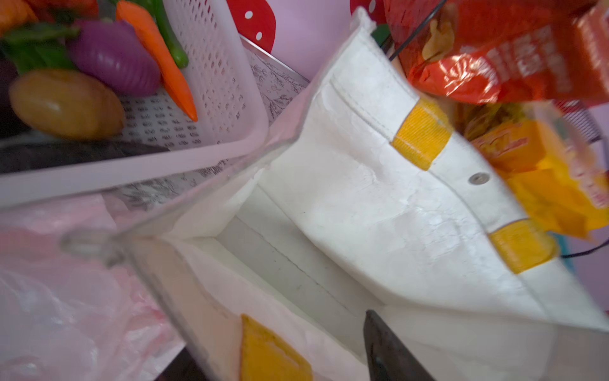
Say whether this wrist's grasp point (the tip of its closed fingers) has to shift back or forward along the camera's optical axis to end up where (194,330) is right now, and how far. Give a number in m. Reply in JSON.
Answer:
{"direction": "back", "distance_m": 0.036}

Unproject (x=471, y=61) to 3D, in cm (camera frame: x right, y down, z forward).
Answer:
(16.1, -11.8, 19.4)

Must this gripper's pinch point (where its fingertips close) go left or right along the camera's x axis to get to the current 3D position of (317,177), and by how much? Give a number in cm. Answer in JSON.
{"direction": "right", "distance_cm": 2.3}

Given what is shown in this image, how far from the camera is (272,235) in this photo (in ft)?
0.978

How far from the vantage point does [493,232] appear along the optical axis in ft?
0.612

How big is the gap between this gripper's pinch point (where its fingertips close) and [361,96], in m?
0.121

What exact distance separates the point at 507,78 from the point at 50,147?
0.405 meters

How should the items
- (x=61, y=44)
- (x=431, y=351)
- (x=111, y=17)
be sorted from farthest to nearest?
(x=111, y=17) > (x=431, y=351) > (x=61, y=44)

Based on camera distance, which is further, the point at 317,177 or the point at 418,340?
the point at 418,340

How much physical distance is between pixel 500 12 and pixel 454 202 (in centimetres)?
13.0

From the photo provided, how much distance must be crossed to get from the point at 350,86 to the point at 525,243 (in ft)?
0.642

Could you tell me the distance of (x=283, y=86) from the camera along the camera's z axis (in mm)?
382

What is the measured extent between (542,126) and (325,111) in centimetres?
20.8

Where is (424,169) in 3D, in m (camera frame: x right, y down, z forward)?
(0.100, -0.022, 0.164)

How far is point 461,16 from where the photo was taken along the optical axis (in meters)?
0.162

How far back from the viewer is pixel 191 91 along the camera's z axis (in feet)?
0.949

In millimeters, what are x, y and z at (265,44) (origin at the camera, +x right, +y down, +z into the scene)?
(-57, -272, 399)

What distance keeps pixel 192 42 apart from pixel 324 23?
0.216 meters

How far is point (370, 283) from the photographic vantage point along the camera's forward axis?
12.34 inches

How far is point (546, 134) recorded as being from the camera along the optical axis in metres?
0.187

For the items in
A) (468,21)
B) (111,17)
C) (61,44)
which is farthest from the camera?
(111,17)

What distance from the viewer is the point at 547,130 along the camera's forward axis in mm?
189

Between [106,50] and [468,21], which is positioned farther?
[106,50]

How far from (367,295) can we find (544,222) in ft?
0.746

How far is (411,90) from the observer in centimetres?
13.3

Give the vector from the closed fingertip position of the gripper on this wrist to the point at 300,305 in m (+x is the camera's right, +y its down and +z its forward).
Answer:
(0.008, 0.083, 0.196)

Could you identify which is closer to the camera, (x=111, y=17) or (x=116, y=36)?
(x=116, y=36)
